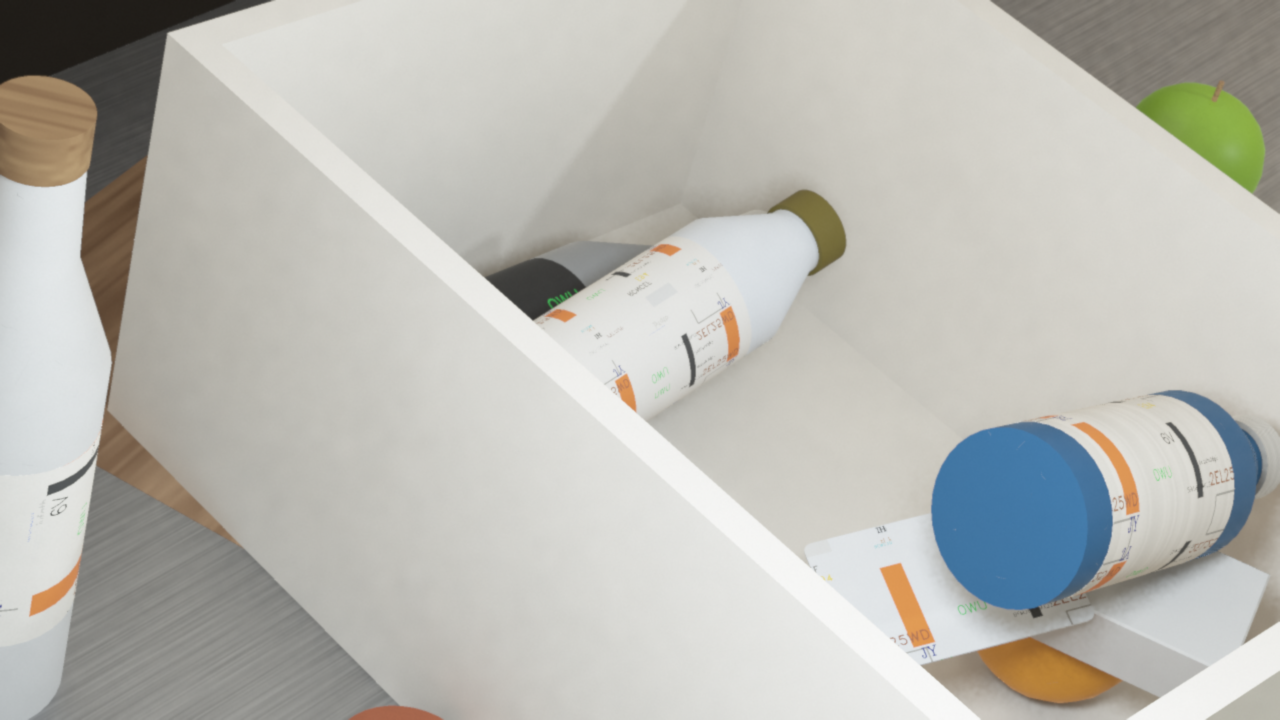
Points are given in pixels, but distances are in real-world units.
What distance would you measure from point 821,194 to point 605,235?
9.5 centimetres

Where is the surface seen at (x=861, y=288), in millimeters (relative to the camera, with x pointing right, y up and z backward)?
(89, 29, -1226)

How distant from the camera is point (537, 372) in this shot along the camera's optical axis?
923 millimetres

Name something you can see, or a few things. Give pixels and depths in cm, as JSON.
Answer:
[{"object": "bottle", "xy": [1098, 495], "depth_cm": 93.2}]

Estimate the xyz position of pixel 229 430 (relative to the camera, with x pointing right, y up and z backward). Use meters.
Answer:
(-0.143, -0.025, -1.059)

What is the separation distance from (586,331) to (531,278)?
2.76 inches

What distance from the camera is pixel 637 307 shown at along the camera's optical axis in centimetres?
107.5

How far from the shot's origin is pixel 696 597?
90.2cm

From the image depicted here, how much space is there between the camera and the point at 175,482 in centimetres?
109.4

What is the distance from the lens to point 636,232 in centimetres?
126.6

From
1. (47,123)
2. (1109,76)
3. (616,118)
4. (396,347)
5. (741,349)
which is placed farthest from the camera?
(1109,76)

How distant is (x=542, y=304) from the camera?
111.9 centimetres

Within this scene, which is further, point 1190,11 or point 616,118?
point 1190,11

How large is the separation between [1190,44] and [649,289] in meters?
0.51

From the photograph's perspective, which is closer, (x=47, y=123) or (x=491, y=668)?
(x=47, y=123)

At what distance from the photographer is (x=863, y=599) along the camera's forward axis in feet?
3.32

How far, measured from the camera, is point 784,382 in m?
1.21

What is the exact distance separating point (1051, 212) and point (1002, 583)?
233mm
